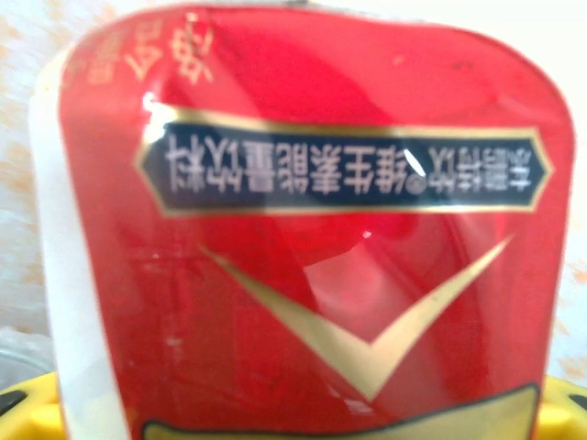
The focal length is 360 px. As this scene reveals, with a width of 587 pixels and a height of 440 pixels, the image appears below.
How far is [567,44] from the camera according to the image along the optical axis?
1.396 feet

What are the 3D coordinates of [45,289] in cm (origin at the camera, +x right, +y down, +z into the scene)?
(-28.8, 8.1, 42.3)

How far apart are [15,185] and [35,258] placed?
0.089m

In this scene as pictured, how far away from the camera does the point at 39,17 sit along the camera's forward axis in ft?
1.087

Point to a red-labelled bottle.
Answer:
(312, 238)

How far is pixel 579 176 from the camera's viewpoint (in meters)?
0.493

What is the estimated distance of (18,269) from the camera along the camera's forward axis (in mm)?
384

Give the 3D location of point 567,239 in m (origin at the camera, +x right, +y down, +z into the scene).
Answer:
(0.415, 0.028, 0.533)

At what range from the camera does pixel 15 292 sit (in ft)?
1.272

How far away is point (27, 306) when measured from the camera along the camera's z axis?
16.01 inches

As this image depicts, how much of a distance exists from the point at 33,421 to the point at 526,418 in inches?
3.06

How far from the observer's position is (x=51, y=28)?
1.128 feet

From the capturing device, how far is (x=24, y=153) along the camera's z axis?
1.157 feet
